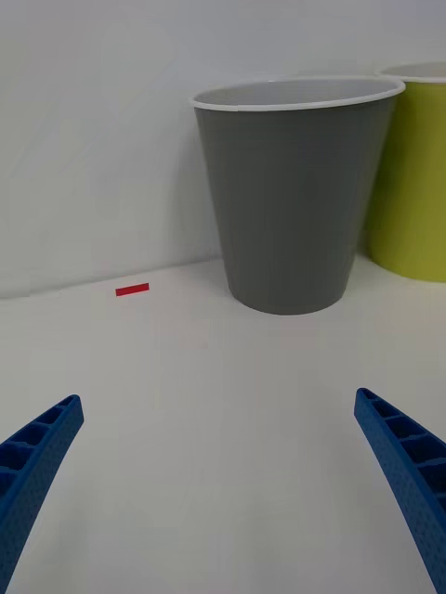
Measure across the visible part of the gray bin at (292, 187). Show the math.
Actual size ~ 28.3 cm
Edge pixels: (296, 80), (321, 308)
Size in pixels = sqrt((321 - 296)**2 + (308 - 80)**2) = 229 px
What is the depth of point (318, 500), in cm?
25.9
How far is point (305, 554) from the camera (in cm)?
23.1
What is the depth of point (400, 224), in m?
0.453
